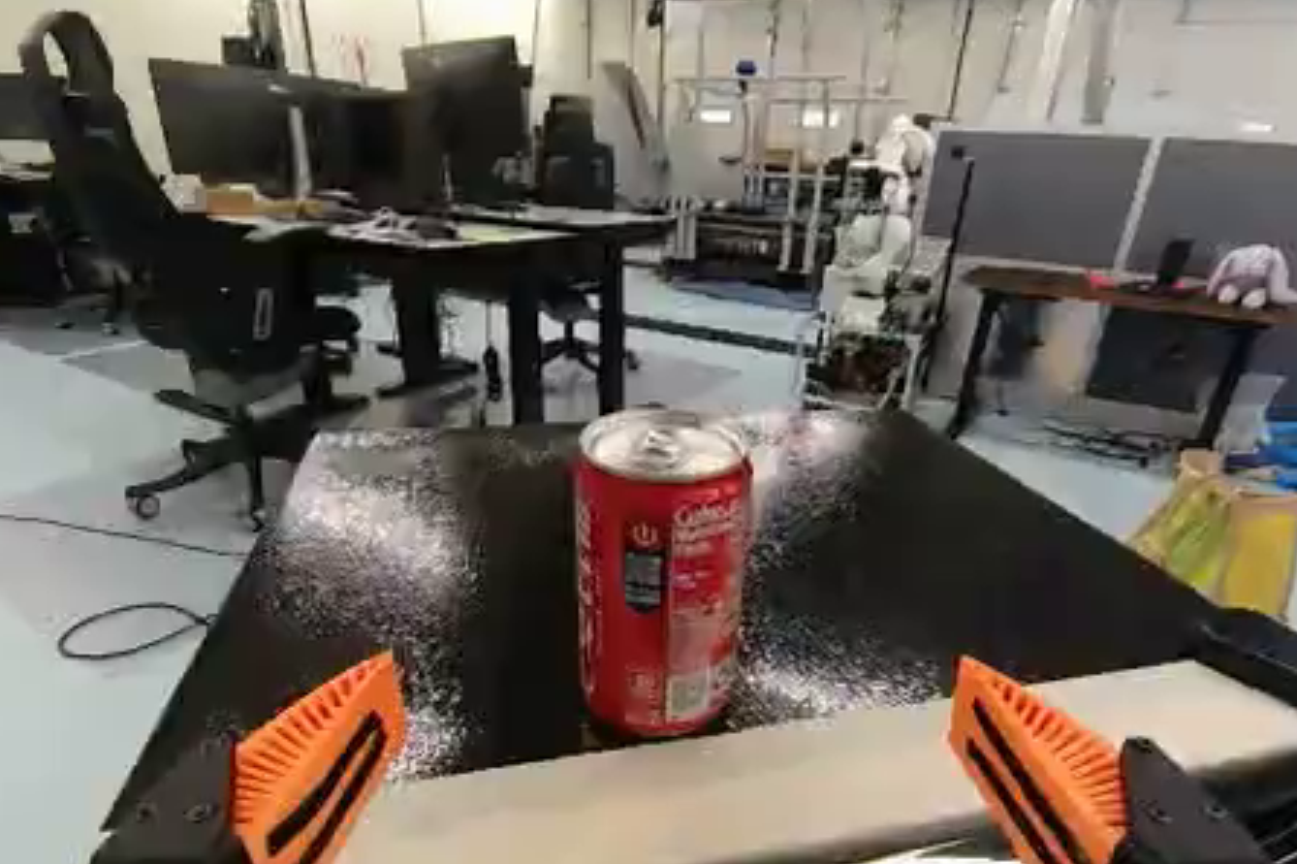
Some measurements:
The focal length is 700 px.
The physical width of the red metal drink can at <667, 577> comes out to 56 mm.
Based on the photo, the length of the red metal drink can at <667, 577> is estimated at 116 mm.
